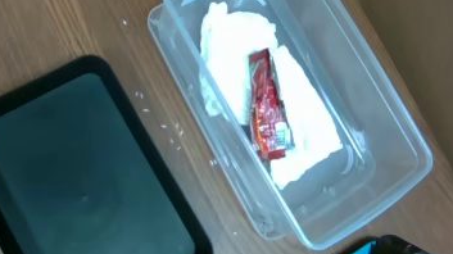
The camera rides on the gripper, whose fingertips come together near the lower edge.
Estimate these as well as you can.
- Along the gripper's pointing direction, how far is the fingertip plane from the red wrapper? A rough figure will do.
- ~36 centimeters
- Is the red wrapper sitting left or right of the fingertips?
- right
